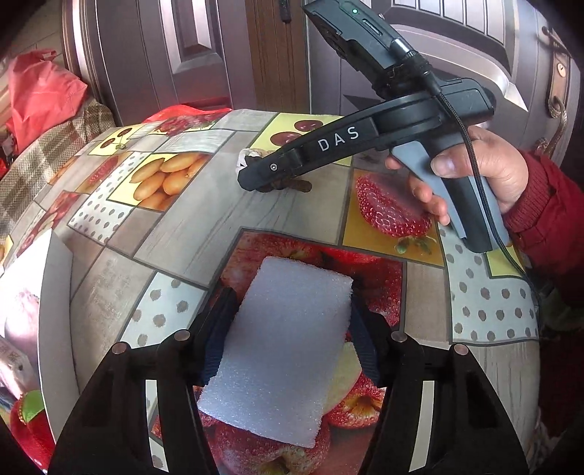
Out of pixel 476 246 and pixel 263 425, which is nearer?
pixel 263 425

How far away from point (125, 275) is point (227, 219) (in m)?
0.10

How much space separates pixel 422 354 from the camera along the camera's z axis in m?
0.06

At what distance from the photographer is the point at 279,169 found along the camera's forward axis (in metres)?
0.14

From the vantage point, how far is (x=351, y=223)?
0.17 m

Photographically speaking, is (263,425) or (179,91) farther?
(179,91)

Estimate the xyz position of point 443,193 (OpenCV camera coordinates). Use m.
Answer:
(0.109, -0.032, 0.130)

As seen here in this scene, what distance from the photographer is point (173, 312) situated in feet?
0.41

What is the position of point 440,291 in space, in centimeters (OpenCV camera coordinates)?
(10.3, 3.5, 12.5)

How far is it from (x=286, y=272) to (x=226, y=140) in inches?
8.66

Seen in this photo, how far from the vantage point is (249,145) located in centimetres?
25.3

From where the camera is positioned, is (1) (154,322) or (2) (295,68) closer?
(1) (154,322)

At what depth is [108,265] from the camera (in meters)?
0.15

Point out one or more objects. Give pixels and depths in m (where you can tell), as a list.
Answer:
- fruit-print tablecloth [182,240]: 0.166 m
- white foam sponge [288,350]: 0.094 m
- rope [292,185]
- red sleeve [550,222]

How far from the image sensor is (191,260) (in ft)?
0.50

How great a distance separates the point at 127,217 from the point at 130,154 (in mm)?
177

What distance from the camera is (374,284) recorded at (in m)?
0.13

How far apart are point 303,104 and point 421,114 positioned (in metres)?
0.40
